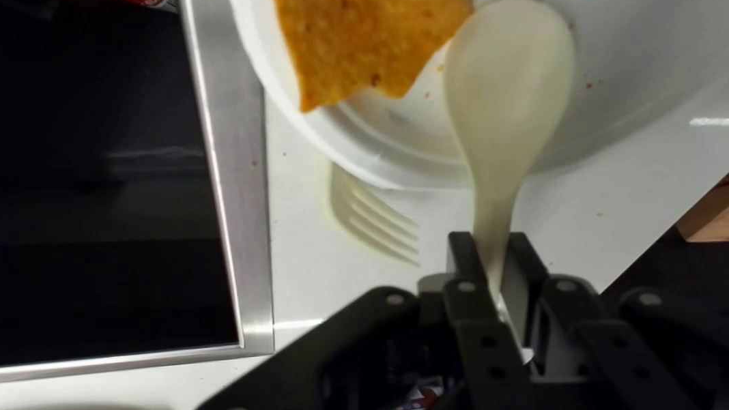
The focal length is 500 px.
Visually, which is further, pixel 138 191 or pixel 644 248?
pixel 138 191

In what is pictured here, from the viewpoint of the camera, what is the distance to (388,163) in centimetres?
15.7

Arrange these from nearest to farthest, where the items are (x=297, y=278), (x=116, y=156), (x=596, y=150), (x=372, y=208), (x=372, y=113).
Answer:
(x=372, y=113) → (x=596, y=150) → (x=372, y=208) → (x=297, y=278) → (x=116, y=156)

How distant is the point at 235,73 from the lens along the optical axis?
139mm

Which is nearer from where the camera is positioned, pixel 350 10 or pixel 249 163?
pixel 350 10

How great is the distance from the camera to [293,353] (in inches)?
3.99

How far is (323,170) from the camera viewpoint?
0.176 metres

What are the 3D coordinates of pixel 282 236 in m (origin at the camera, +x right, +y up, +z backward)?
(-0.033, -0.013, -0.205)

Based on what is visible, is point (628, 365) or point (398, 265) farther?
point (398, 265)

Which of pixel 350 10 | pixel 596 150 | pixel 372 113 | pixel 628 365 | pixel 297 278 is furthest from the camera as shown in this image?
pixel 297 278

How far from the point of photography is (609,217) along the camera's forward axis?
231mm

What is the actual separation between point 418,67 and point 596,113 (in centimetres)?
6.9

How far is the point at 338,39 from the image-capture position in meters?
0.122

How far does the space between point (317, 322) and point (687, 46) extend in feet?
0.689

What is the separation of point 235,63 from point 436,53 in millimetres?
55

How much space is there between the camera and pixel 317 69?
122 mm

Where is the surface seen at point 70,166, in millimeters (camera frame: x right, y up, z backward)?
(-234, 31, -415)

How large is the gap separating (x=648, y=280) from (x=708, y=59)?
1.610m

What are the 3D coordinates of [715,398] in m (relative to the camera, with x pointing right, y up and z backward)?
(0.074, -0.041, -0.101)

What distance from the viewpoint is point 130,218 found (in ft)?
1.490

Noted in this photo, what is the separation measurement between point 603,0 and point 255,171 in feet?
0.385

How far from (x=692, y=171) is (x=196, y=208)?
38.8cm

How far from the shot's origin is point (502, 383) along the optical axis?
0.084 m
